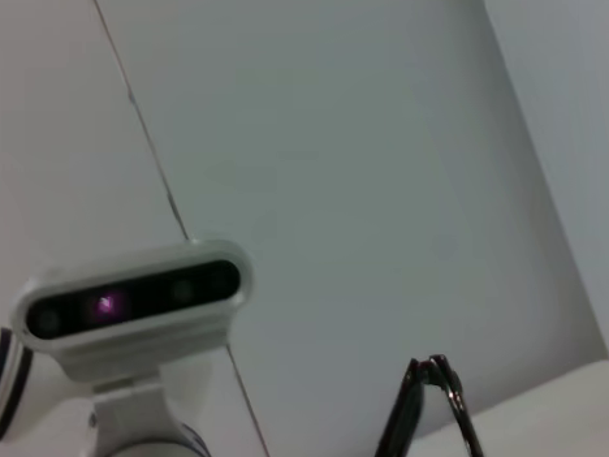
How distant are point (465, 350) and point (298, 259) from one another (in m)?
0.197

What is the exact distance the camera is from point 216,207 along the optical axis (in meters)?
0.709

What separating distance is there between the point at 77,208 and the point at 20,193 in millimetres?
47

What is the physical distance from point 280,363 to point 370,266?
0.410 ft

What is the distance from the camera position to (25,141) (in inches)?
26.33

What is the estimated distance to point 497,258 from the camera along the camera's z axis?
0.790 m

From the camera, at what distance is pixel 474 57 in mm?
778

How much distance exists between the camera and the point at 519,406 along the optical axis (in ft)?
2.580

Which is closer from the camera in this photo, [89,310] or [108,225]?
[89,310]

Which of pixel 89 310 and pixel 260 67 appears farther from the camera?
pixel 260 67

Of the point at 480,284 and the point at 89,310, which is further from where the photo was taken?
the point at 480,284

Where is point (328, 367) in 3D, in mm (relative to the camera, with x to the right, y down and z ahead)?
(23, 131, 744)

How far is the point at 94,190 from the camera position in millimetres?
682

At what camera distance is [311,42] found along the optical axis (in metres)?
0.732

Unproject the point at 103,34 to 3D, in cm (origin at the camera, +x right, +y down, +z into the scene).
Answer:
(-17.3, -16.7, 68.4)

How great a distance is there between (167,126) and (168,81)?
4.0cm

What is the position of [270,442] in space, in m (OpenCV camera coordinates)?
(-0.031, 0.196, 0.730)

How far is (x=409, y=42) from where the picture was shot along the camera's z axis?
2.491ft

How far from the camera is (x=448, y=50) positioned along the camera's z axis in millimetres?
770

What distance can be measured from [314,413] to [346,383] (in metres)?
0.041

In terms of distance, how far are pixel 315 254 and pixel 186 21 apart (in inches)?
9.46
